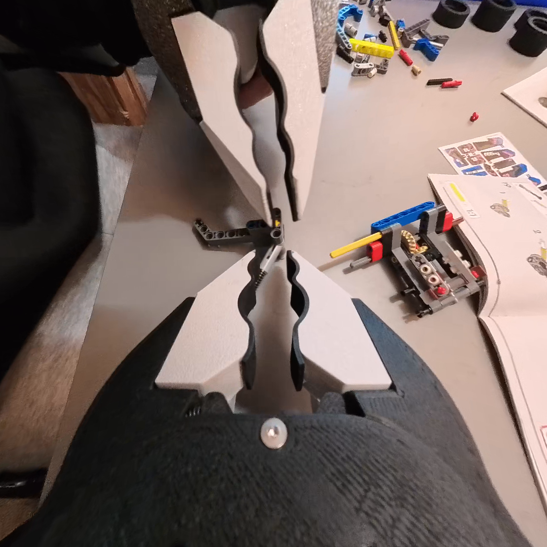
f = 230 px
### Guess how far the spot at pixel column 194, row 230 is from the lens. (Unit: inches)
6.8

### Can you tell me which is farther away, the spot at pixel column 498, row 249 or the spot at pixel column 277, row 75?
spot at pixel column 498, row 249

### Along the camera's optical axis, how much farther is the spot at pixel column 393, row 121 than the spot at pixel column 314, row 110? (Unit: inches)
4.6

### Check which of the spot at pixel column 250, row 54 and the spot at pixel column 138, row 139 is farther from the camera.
spot at pixel column 138, row 139

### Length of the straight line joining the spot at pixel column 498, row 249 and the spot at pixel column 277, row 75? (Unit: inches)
7.5

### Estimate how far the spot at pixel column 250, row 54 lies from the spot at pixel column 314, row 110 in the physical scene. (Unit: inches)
2.4

